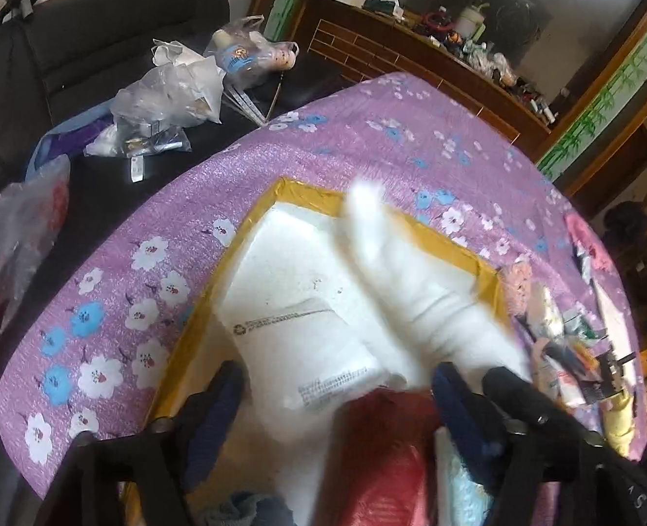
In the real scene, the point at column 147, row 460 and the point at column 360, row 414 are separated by 10.2 centimeters, point to point.
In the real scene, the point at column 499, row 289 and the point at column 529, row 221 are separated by 29.8 centimeters, point to point.
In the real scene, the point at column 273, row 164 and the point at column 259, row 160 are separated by 1.2 centimeters, point to point.
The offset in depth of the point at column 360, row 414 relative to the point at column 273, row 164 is -10.0 centimeters.
